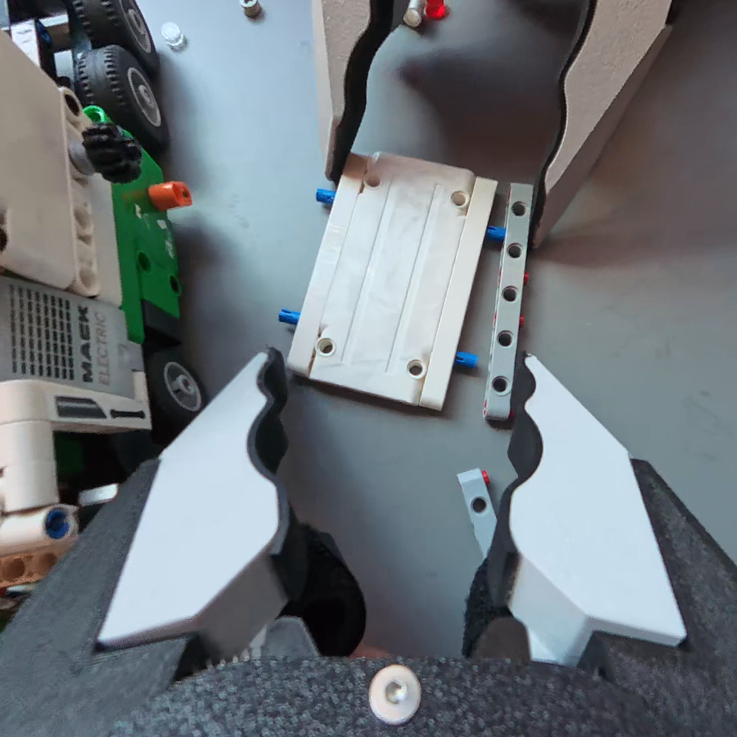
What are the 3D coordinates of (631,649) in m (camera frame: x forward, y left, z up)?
(0.052, -0.036, -0.039)

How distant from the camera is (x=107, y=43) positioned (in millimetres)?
168

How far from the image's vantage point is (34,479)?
0.271 feet

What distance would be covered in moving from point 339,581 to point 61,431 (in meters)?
0.07

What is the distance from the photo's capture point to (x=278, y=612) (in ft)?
0.23

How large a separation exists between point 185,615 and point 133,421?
0.213 ft

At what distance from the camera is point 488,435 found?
144mm

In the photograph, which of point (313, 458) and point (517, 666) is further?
point (313, 458)

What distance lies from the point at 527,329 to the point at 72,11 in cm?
20.4

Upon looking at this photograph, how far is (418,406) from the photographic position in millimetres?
149

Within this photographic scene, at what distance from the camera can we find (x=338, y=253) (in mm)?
157

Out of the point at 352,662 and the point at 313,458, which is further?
the point at 313,458

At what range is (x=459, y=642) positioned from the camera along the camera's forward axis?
131 millimetres

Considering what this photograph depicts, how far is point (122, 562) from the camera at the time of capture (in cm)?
7.0

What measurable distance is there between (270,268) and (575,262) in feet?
0.37

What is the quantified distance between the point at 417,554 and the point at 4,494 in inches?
4.27

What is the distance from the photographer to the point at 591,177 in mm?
160

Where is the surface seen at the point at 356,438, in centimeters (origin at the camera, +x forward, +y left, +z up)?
(14.9, 0.3, -2.6)

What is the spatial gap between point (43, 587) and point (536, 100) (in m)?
0.21

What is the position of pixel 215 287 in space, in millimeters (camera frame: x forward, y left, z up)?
(168, 56, 29)
